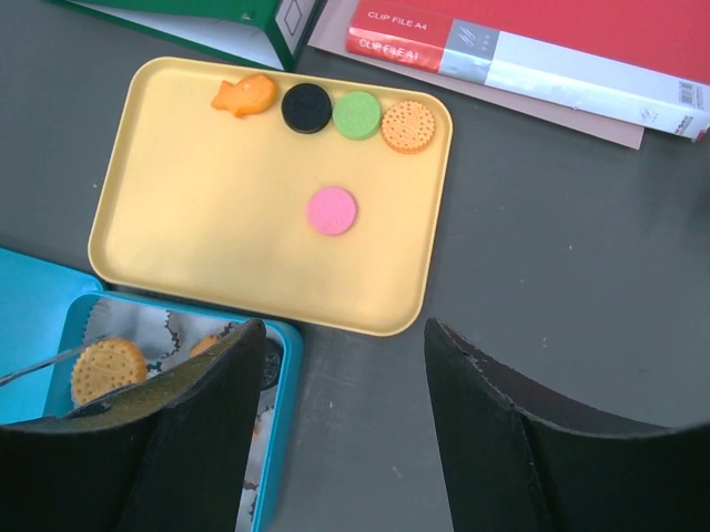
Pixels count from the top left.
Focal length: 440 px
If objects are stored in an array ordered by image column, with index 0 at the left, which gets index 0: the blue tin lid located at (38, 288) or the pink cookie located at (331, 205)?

the blue tin lid

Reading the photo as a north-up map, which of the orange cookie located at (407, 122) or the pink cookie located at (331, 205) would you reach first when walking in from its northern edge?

the orange cookie

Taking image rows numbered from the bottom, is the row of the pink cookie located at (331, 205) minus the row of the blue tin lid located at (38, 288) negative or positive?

positive

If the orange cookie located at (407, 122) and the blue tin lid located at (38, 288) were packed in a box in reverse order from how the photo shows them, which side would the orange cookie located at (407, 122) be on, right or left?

left

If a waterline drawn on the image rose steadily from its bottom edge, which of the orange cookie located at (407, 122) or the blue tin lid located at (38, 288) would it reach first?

the blue tin lid

